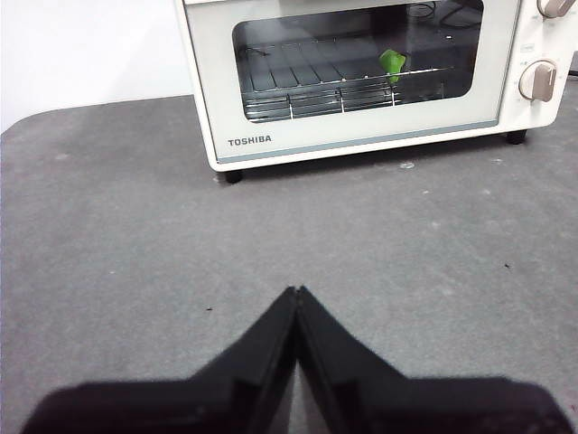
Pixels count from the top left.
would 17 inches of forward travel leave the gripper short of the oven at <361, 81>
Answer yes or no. no
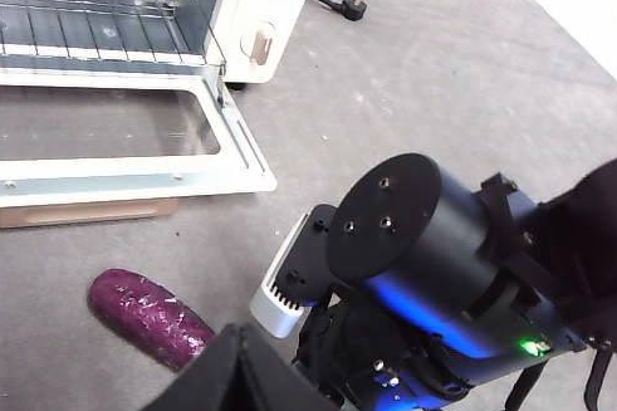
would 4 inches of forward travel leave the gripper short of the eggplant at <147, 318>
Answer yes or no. yes
